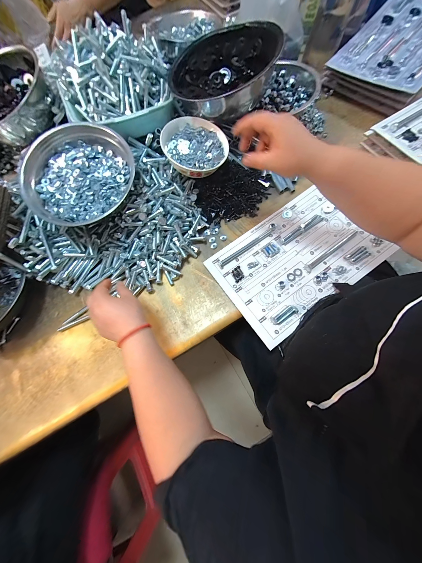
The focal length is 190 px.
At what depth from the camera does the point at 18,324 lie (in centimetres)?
44.3

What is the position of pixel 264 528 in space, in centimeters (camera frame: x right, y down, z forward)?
(4.1, 18.8, 14.3)

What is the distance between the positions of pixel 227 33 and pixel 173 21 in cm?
30.9

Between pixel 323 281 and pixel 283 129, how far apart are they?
0.976ft

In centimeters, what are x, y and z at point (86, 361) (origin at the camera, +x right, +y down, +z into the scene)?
(-27.1, 17.4, 41.0)

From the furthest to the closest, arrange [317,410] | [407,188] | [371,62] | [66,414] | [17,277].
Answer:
1. [371,62]
2. [17,277]
3. [66,414]
4. [407,188]
5. [317,410]

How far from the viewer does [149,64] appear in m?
0.417

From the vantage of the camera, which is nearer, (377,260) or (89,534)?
(377,260)

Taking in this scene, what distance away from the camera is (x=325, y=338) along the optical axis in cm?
25.2

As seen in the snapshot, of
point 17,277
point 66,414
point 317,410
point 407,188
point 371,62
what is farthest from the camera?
point 371,62

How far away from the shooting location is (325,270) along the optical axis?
0.427 metres

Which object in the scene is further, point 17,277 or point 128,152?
point 17,277

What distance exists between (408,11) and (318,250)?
0.837m

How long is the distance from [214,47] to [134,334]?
625mm

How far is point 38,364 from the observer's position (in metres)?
0.419

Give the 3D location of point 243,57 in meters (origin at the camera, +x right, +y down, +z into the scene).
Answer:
(0.074, -0.505, 0.425)

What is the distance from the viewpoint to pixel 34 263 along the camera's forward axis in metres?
0.425

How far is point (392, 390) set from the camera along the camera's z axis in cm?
16.7

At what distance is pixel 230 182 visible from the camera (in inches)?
17.60

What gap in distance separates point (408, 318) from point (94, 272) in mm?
552

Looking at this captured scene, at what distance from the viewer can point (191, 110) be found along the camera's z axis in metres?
0.433

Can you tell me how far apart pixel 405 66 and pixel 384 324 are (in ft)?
2.505

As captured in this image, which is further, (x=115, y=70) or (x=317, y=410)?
(x=115, y=70)
